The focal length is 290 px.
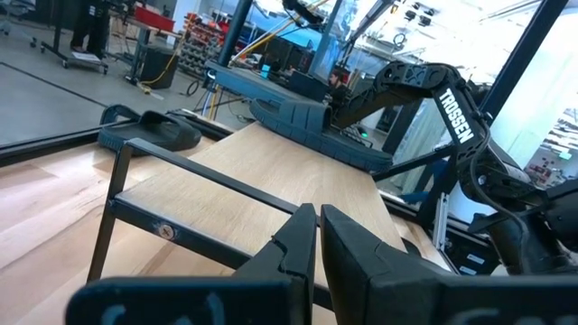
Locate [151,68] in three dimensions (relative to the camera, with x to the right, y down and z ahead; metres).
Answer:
(-1.644, -1.136, 3.405)

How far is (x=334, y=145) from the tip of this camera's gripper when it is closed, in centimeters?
53.7

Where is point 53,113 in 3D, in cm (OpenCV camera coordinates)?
(-177.6, -38.6, 215.9)

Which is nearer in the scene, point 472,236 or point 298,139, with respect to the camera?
point 298,139

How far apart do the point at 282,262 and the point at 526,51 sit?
80.9 centimetres

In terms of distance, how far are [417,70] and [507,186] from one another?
0.24 meters

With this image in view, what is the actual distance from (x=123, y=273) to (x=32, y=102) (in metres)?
2.69

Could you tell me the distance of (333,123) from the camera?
70.4 cm

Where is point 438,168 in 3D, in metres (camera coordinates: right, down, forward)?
(0.397, 0.009, 0.787)

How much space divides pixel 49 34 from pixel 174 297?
4.83m

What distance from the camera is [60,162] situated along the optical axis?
41.2 centimetres

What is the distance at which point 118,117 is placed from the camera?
64.9 cm

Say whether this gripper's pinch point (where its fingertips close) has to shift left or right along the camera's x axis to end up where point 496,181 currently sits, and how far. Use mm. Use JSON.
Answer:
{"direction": "right", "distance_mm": 233}

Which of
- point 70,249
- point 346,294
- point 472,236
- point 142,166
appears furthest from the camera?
point 472,236

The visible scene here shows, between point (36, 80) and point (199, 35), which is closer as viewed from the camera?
point (36, 80)

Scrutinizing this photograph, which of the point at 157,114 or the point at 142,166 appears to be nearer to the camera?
the point at 142,166

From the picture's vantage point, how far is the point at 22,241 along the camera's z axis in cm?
27.8

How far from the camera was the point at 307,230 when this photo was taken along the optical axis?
0.08 m

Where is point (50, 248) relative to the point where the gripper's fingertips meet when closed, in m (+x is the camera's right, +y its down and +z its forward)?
(-0.246, 0.063, 0.173)

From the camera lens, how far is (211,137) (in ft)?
2.55

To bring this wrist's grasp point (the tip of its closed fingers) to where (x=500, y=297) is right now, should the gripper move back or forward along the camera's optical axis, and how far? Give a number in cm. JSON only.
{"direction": "back", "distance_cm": 7.5}

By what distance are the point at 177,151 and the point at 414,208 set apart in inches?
24.40

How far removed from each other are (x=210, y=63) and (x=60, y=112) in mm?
1879

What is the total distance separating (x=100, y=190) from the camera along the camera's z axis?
0.39 m

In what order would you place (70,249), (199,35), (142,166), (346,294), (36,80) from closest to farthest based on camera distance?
(346,294), (70,249), (142,166), (36,80), (199,35)

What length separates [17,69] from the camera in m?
2.64

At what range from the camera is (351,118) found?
65.3 cm
